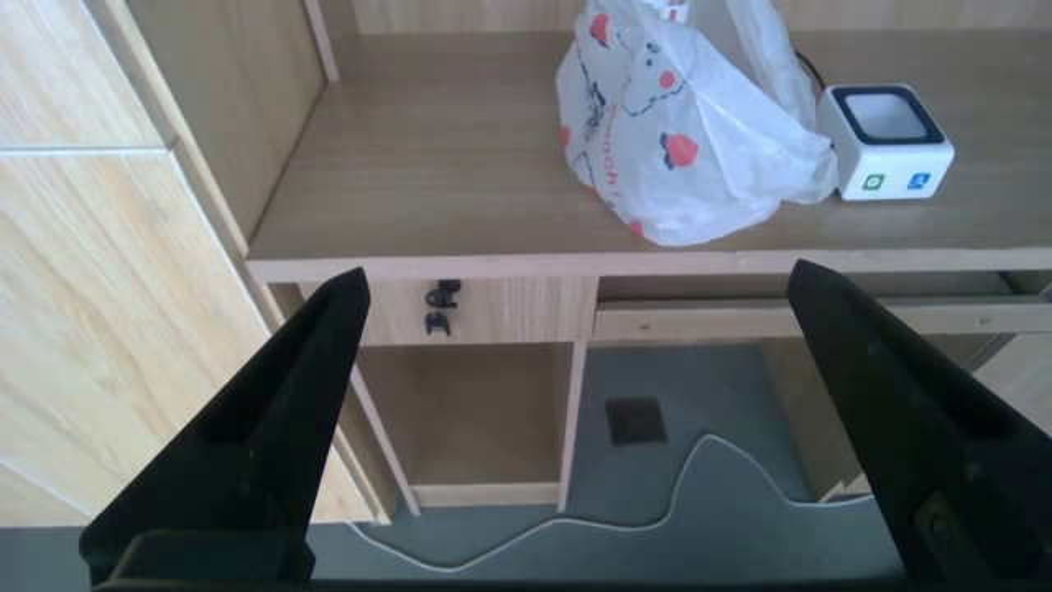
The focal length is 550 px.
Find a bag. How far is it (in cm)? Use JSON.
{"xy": [696, 147], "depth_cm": 38.2}
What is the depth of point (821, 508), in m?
0.978
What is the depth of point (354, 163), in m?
0.539
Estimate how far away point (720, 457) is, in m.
1.027
